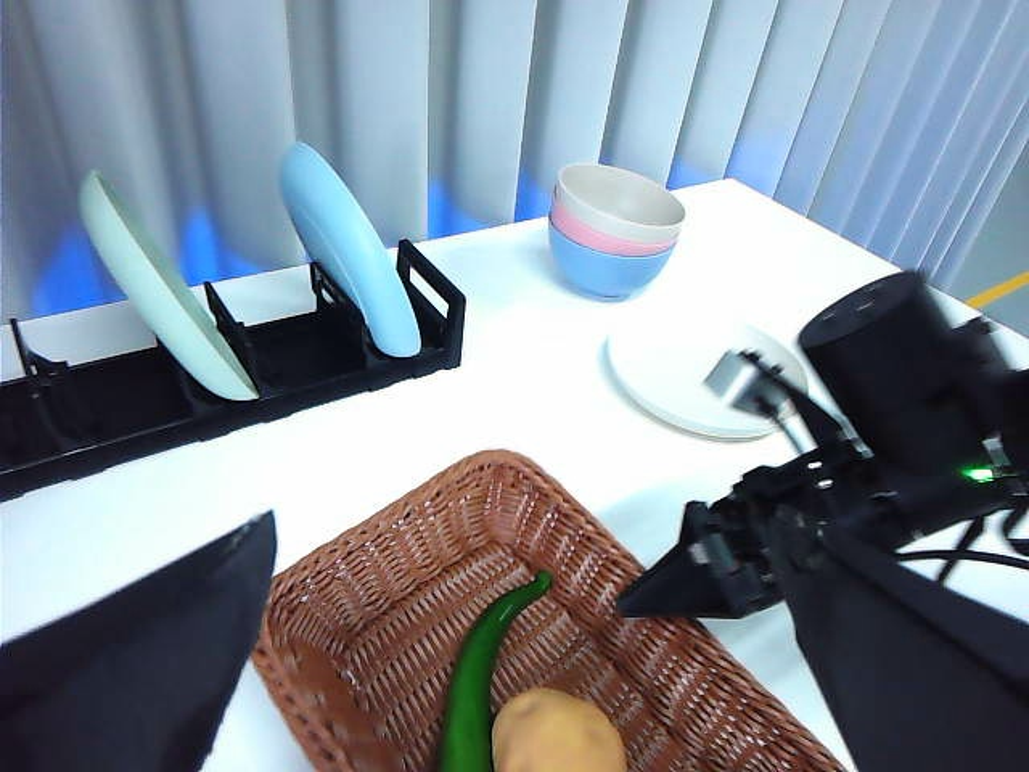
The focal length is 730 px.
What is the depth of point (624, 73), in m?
0.966
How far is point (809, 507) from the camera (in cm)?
35.7
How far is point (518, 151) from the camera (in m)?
0.915
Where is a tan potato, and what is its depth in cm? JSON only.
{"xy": [549, 730], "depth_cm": 37.1}
